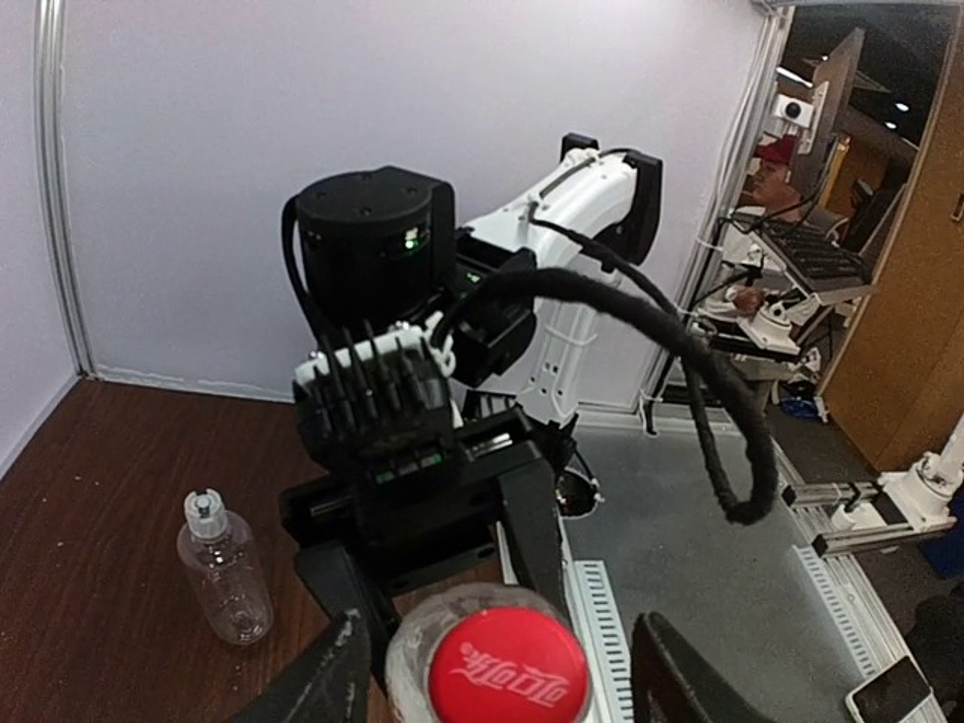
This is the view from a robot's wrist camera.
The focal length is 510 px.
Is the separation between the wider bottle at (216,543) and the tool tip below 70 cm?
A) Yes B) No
A
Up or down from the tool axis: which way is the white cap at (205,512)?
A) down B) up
A
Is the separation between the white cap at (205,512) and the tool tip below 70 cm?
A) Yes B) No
A
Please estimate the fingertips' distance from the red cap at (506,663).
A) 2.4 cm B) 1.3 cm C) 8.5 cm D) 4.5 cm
B
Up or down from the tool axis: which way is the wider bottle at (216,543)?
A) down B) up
A
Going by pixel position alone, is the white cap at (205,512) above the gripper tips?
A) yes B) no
A
